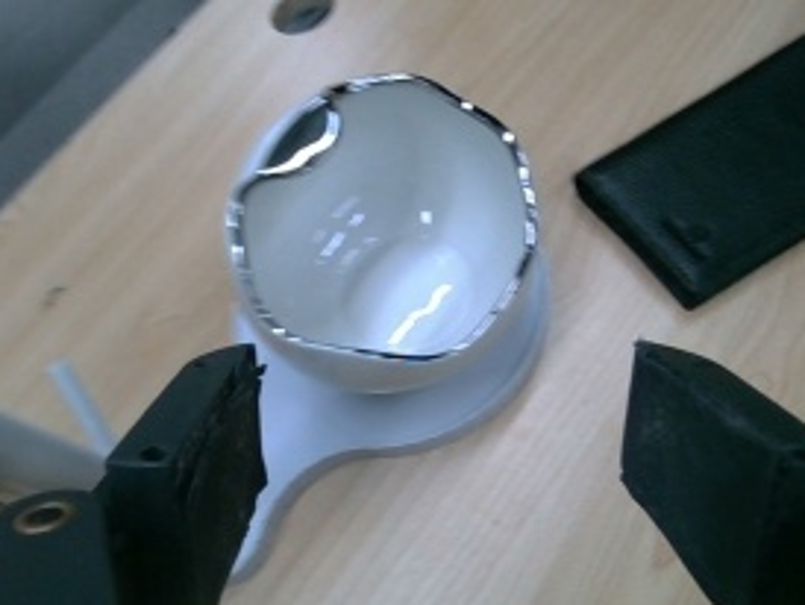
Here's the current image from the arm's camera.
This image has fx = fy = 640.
(1) Grasp planning: width of the white bowl at (383, 212)?
Solution: 12.0 centimetres
(2) Compute the depth of the white bowl at (383, 212) in camera coordinates.
Solution: 33.2 centimetres
